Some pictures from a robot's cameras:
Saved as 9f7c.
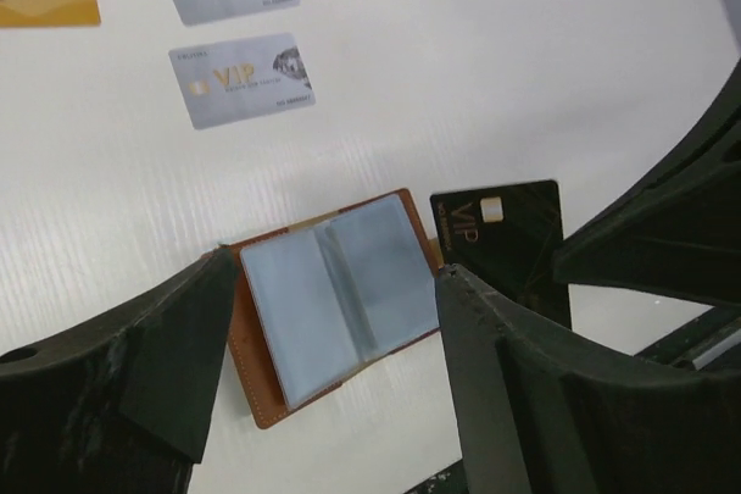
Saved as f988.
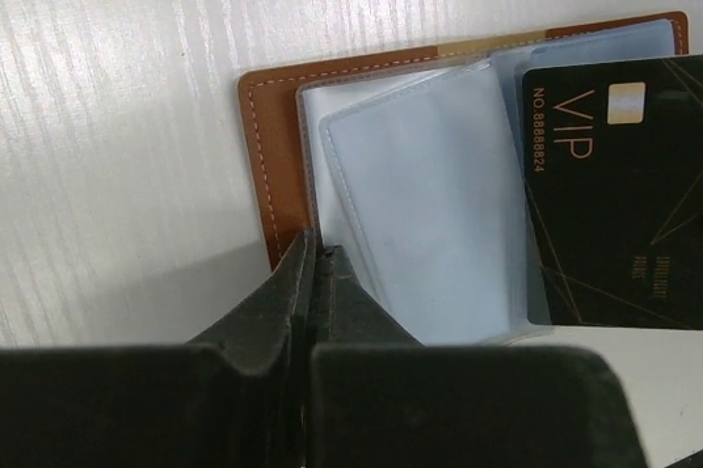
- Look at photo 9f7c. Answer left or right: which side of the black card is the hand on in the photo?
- left
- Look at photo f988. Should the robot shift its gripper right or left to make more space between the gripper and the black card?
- left
